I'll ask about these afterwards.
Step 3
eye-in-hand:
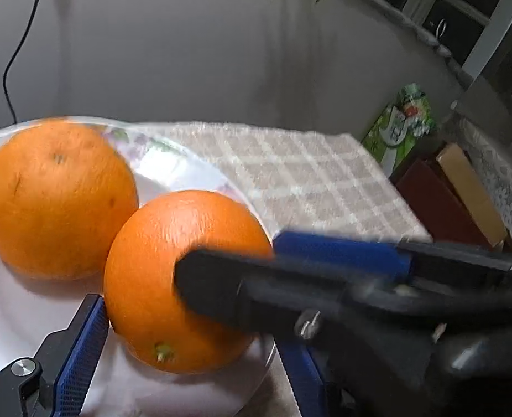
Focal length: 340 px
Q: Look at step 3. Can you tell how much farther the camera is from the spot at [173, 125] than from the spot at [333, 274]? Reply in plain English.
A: The difference in camera distance, the spot at [173, 125] minus the spot at [333, 274], is 8 inches.
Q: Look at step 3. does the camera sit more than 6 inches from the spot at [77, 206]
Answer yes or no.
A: no
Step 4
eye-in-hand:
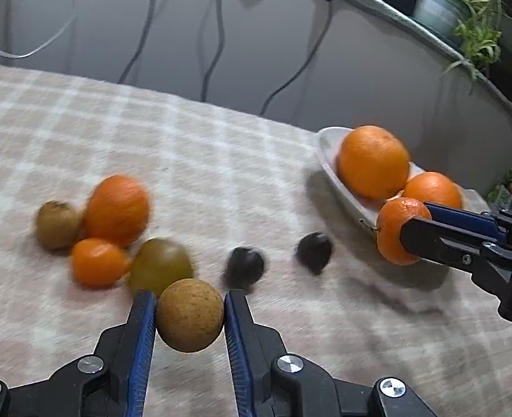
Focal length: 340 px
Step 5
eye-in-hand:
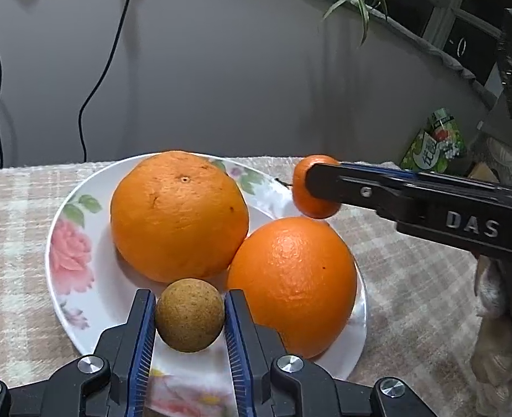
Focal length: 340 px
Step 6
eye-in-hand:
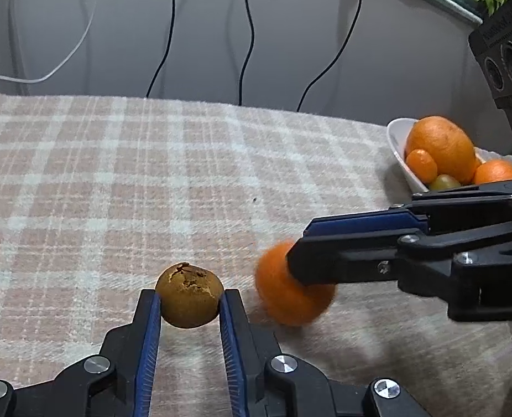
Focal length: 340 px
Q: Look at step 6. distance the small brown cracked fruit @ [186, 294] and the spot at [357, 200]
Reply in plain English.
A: The distance separating the small brown cracked fruit @ [186, 294] and the spot at [357, 200] is roughly 7 inches.
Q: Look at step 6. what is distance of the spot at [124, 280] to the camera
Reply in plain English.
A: The estimated depth of the spot at [124, 280] from the camera is 6 inches.
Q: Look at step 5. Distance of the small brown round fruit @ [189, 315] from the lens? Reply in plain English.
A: From where the picture was taken, the small brown round fruit @ [189, 315] is about 4 inches away.
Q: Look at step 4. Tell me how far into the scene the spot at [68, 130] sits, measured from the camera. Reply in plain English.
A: The z-distance from the camera to the spot at [68, 130] is 9 inches.
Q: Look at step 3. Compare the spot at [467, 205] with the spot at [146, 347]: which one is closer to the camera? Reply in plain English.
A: In the comparison between the spot at [467, 205] and the spot at [146, 347], the closer to the camera is the spot at [146, 347].
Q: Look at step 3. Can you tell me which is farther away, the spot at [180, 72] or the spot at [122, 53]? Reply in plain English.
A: Comparing the spot at [180, 72] with the spot at [122, 53], the object at greater depth is the spot at [180, 72].
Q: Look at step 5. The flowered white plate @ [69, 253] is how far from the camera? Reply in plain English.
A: Relative to the camera, the flowered white plate @ [69, 253] sits at a depth of 6 inches.
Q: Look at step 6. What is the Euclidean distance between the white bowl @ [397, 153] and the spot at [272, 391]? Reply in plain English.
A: Taking depth into account, the white bowl @ [397, 153] and the spot at [272, 391] are 9 inches apart.
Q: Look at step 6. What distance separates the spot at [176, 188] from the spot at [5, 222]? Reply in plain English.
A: Measured in 3D, the distance from the spot at [176, 188] to the spot at [5, 222] is 4 inches.
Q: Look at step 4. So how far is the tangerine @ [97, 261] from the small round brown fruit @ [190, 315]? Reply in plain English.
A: A straight line from the tangerine @ [97, 261] to the small round brown fruit @ [190, 315] would be 3 inches long.
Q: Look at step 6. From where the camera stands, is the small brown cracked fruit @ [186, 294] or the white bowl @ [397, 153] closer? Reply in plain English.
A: Between the small brown cracked fruit @ [186, 294] and the white bowl @ [397, 153], the one that comes first in depth is the small brown cracked fruit.
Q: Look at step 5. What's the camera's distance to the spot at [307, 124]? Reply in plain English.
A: Judging by eye, the spot at [307, 124] is 23 inches from the camera.
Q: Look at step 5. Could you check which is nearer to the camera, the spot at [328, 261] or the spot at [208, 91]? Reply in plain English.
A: The spot at [328, 261] and the spot at [208, 91] differ in depth, and the closer of them is the spot at [328, 261].
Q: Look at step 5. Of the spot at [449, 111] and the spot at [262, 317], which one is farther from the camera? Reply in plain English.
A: Looking at the spot at [262, 317] and the spot at [449, 111], the one further back is the spot at [449, 111].
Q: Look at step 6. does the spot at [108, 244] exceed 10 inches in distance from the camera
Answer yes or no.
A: no
